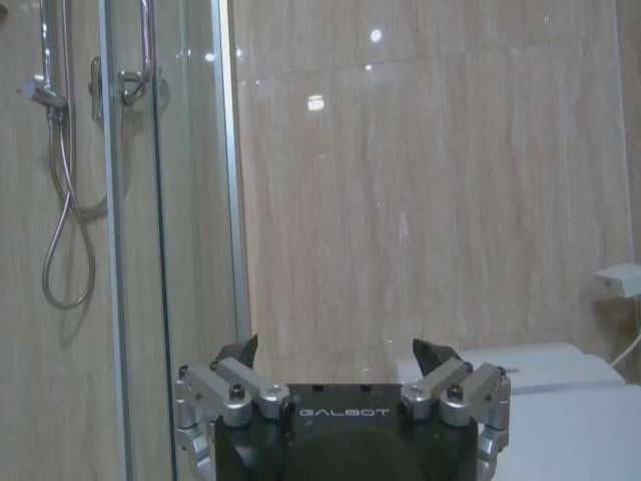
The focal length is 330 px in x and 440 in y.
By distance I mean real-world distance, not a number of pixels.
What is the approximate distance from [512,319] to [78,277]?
113.0 cm

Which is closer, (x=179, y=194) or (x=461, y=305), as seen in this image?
(x=179, y=194)

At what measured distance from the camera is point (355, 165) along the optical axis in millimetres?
869

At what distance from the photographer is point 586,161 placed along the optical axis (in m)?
0.88

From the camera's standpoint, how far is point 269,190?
861 mm

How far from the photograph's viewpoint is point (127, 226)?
45.0 cm

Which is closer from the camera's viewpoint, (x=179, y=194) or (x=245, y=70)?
(x=179, y=194)

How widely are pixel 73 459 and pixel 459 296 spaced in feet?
3.31

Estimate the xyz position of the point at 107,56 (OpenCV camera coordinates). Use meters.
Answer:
(-0.286, -0.186, 0.439)

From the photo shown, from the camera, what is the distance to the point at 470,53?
2.930 feet

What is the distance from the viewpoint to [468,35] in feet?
2.94

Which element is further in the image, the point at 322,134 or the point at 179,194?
the point at 322,134

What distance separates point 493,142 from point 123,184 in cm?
86.9

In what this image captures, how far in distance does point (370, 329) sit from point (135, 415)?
1.830 ft

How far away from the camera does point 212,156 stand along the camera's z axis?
2.523ft

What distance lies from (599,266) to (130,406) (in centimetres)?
109.3

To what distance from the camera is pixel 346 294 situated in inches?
32.88

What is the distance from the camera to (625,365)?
853mm

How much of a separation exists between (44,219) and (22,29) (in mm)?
396

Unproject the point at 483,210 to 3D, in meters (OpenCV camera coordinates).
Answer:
(0.434, -0.062, 0.872)

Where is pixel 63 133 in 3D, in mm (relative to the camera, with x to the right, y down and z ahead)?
(-666, -209, 849)
